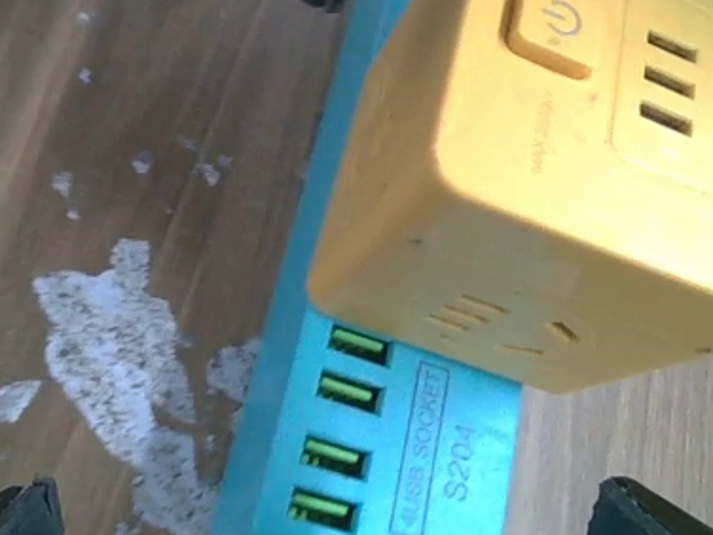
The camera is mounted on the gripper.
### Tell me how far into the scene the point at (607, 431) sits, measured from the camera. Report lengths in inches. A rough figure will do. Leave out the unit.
8

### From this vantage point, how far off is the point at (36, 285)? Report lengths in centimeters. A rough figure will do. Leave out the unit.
15

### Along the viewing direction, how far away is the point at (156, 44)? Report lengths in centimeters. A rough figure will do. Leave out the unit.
18

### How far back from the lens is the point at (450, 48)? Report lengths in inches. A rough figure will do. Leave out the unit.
4

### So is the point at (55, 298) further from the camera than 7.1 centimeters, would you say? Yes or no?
yes

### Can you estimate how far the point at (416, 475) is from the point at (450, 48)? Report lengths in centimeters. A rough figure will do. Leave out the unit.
8

